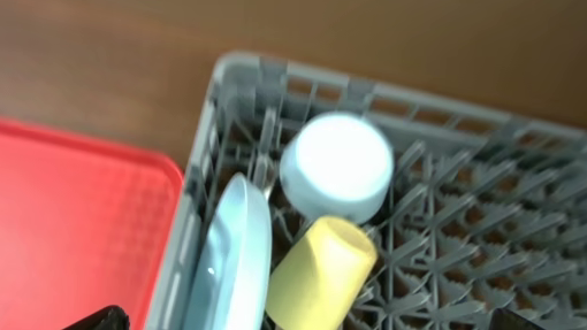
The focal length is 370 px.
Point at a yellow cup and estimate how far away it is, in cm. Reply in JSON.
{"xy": [319, 275], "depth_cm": 28.3}
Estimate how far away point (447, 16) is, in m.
0.458
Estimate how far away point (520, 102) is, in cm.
57.2
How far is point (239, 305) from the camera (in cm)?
19.6
